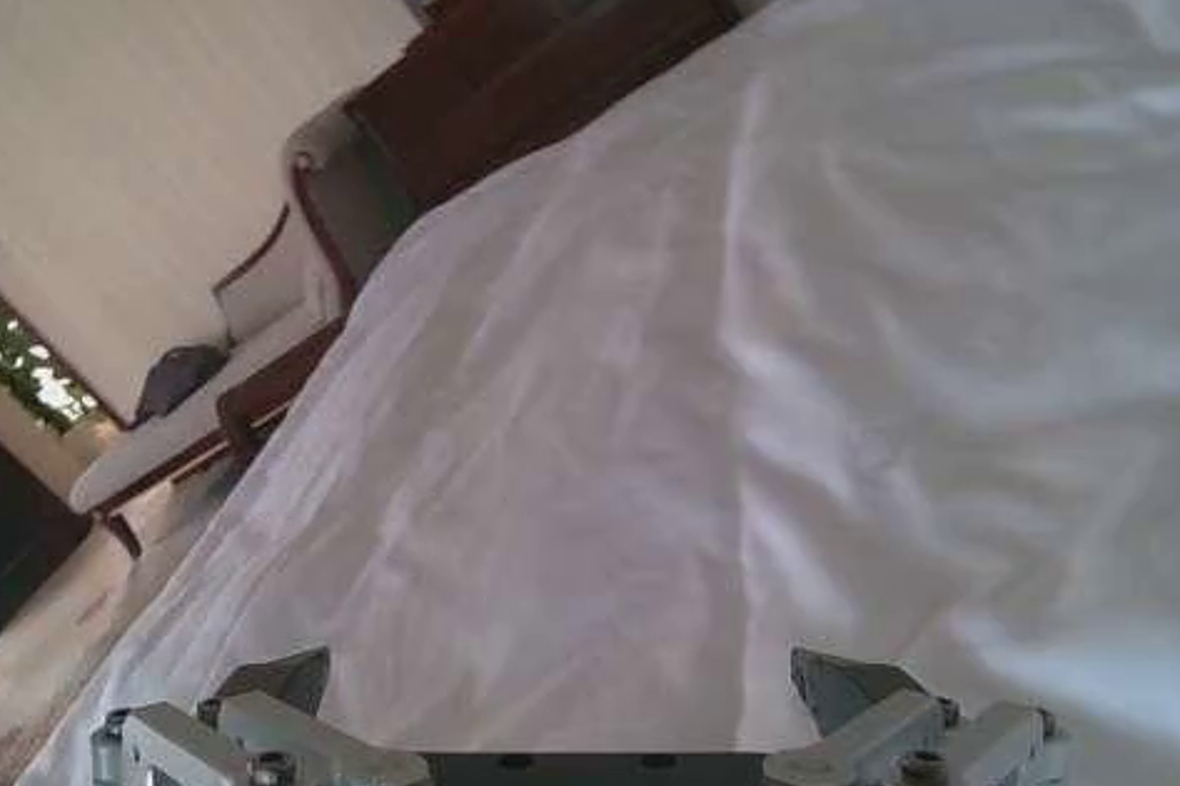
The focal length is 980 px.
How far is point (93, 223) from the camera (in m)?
4.027
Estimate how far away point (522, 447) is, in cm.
65.5
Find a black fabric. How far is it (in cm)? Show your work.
Location: (185, 368)
Endpoints: (137, 408), (210, 347)
Span in pixels = sqrt((210 - 137)^2 + (408 - 347)^2) = 95 px
Actual span: about 39.5 cm
Distance = focal length * actual span / span in pixels = 980 * 39.5 / 95 = 407.5 cm
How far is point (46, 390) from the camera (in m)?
5.014
